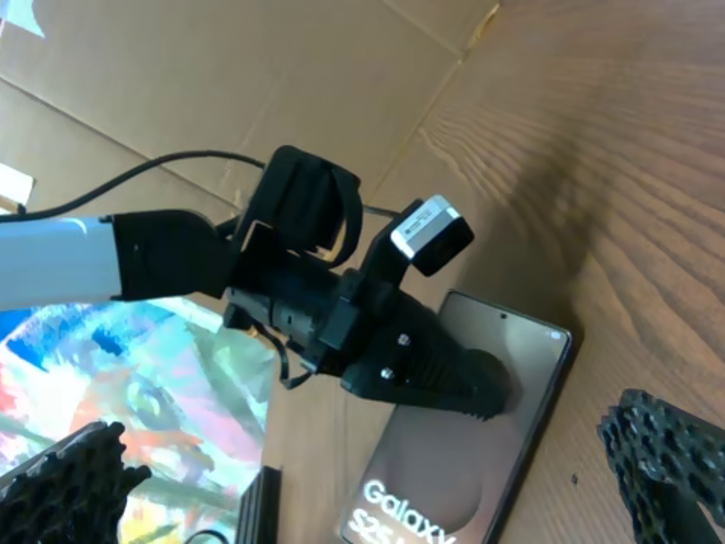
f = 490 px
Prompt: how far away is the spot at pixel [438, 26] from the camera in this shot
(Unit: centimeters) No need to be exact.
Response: 71 cm

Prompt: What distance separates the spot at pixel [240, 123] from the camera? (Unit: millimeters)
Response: 755 mm

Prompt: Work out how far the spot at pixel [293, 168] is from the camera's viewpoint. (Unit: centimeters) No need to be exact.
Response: 34 cm

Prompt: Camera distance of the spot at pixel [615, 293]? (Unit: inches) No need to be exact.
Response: 10 in

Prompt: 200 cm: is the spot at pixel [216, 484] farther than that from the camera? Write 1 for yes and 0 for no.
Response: 0

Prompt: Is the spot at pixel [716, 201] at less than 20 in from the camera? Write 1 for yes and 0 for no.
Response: 1

